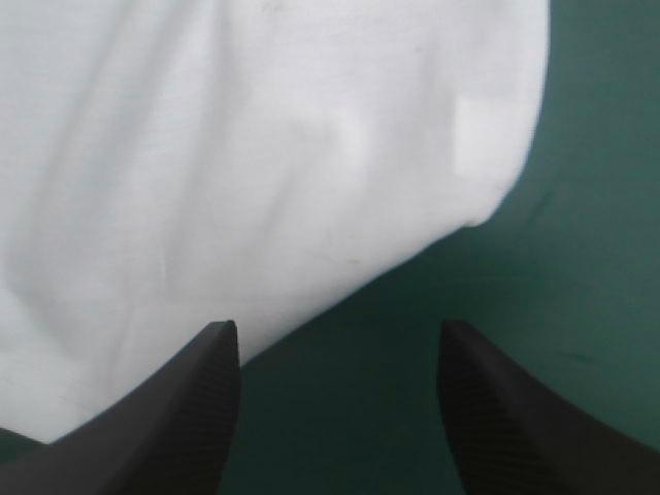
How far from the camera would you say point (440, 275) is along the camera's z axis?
155mm

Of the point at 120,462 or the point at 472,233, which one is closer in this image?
the point at 120,462

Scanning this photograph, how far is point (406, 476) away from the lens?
0.165m

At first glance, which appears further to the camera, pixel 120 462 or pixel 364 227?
pixel 364 227

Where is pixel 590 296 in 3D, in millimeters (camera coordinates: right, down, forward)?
(76, 21, 150)

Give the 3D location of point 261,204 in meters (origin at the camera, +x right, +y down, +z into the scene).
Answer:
(-0.021, -0.006, 0.158)

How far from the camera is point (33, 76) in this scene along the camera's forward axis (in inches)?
6.35

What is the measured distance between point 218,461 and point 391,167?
0.089m

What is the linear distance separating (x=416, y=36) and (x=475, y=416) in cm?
10.0

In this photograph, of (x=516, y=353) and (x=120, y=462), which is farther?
(x=516, y=353)

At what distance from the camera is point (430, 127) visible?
5.77 inches

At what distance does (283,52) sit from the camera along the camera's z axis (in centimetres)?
14.9

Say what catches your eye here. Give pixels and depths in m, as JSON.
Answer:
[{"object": "T-shirt", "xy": [257, 155], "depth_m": 0.155}]

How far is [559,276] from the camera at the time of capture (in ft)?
0.495

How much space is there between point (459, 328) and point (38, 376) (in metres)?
0.145

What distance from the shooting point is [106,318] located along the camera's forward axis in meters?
0.169

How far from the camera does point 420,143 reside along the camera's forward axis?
0.148 m

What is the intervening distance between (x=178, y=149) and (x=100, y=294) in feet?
0.182
